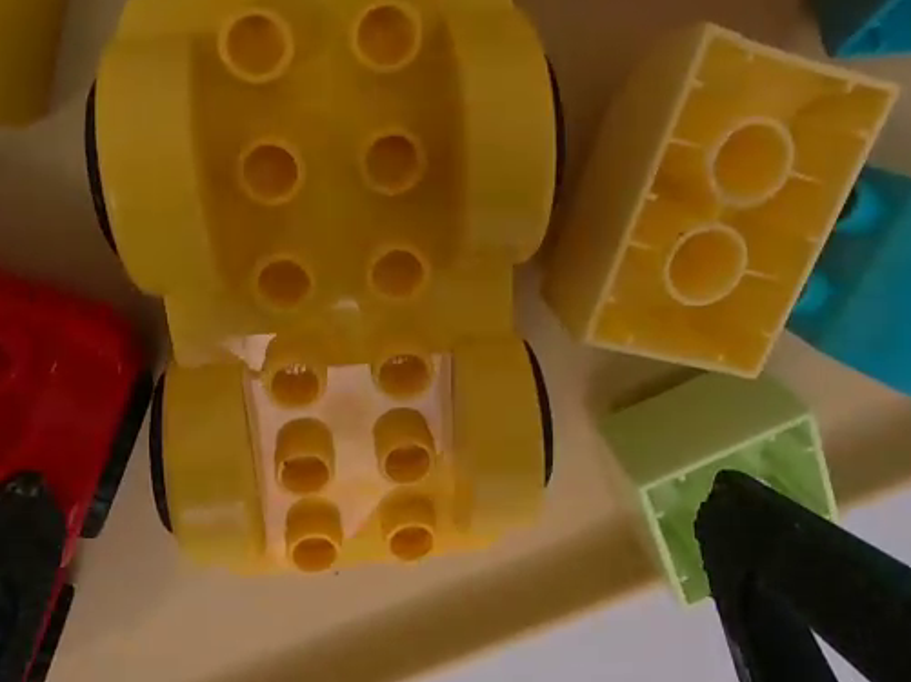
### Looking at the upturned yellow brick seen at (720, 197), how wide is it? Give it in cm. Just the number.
3.6

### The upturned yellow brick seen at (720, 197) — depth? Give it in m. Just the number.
0.103

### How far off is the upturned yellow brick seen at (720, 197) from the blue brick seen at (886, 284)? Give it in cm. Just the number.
3.9

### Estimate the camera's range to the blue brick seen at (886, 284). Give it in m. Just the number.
0.116

